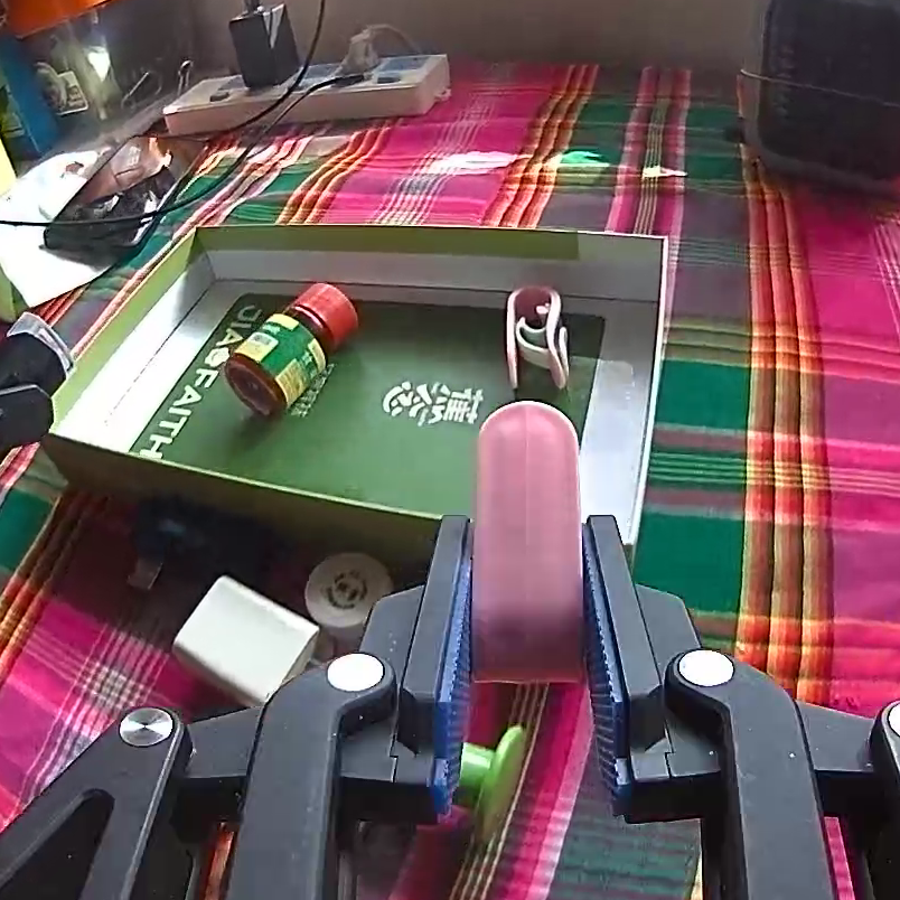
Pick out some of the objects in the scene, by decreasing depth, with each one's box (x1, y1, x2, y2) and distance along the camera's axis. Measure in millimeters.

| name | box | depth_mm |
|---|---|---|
| white power strip | [162, 54, 449, 135] | 480 |
| pink white looped object | [506, 287, 569, 390] | 272 |
| green cardboard box | [45, 225, 666, 571] | 252 |
| white round spool | [304, 553, 393, 650] | 192 |
| green plastic object | [454, 724, 528, 842] | 140 |

